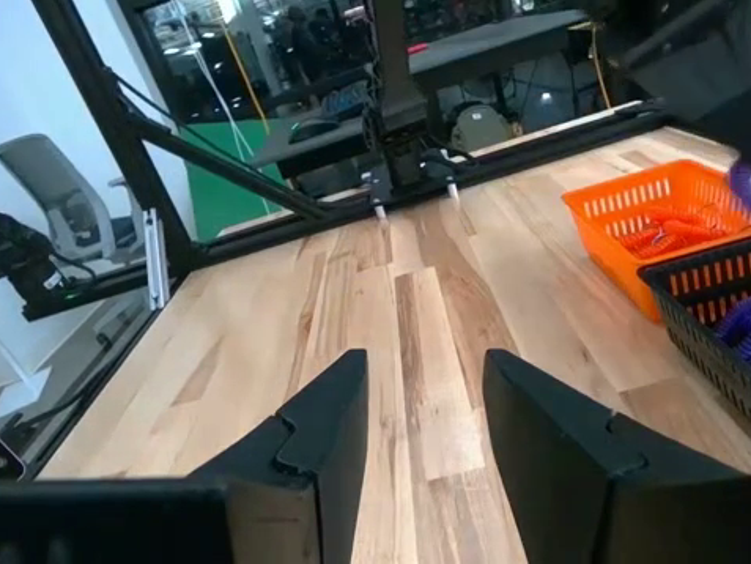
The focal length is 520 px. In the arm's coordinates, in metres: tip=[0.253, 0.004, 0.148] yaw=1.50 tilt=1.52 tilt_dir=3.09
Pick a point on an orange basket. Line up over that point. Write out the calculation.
Orange basket: pixel (682, 185)
Where the gripper would land: below the image
Offset right in the image ≈ 0.220 m
Offset up in the image ≈ 0.339 m
Image right, in the arm's axes = (cos(yaw), sin(yaw)) = (cos(1.50), sin(1.50)) = (0.071, 0.997)
Image up, in the arm's axes = (-sin(yaw), cos(yaw)) = (-0.997, 0.071)
Move = offset right · image right + offset up · image up = 0.220 · (0.071, 0.997) + 0.339 · (-0.997, 0.071) = (-0.322, 0.243) m
Target = tip + move = (0.253, 0.004) + (-0.322, 0.243) = (-0.069, 0.247) m
Distance to move = √((-0.322)² + 0.243²) = 0.403 m
Lined up to begin with (within 0.02 m)? 0.403 ≥ 0.02, so no
